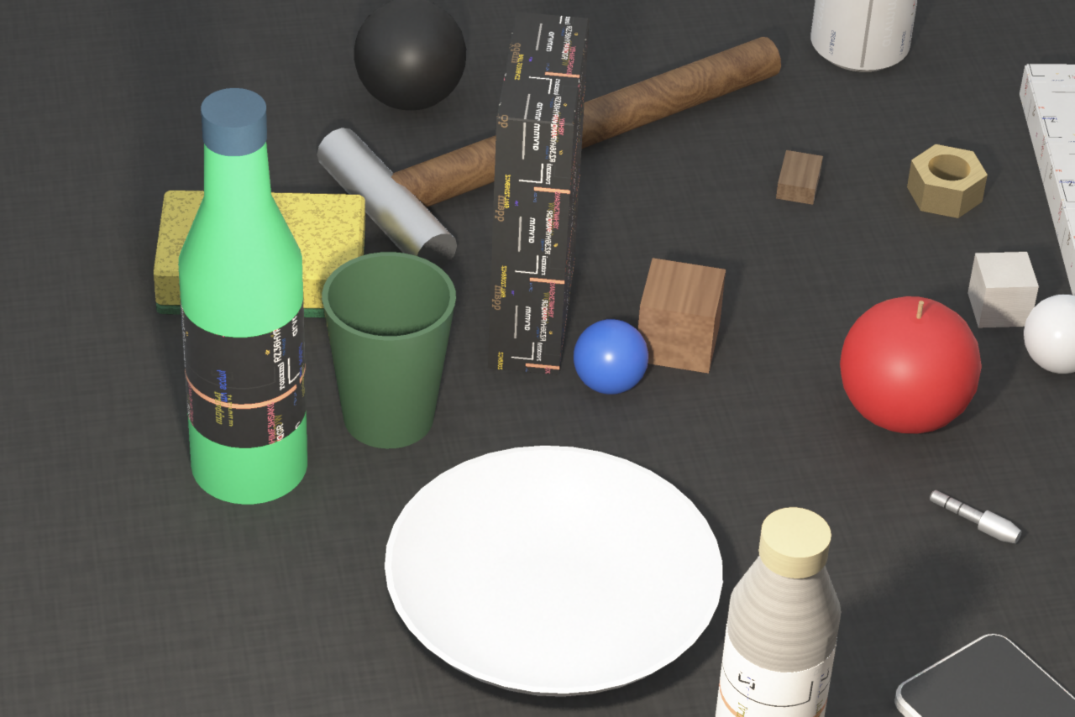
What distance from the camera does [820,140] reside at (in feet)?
5.464

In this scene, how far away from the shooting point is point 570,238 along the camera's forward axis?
58.46 inches

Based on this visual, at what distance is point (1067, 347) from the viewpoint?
149.3cm

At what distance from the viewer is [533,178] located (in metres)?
1.415

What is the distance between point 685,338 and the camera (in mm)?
1498

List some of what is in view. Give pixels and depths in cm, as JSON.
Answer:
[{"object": "block", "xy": [799, 177], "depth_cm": 162.0}, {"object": "nut", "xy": [946, 180], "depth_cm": 160.9}]

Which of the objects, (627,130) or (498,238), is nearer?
(498,238)

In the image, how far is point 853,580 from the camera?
4.600 feet

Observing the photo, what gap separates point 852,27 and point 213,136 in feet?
1.759

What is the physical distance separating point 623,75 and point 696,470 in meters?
0.342

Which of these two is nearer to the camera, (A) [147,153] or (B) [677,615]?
(B) [677,615]

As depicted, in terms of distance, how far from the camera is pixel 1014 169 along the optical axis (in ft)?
5.421

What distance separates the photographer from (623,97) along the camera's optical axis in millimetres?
1647

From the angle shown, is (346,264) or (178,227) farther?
(178,227)

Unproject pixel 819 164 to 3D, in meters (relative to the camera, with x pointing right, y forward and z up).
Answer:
(0.164, 1.630, 0.113)

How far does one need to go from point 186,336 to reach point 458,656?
0.206 meters

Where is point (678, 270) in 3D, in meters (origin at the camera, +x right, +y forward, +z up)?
(0.076, 1.511, 0.047)

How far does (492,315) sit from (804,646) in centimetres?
33.0
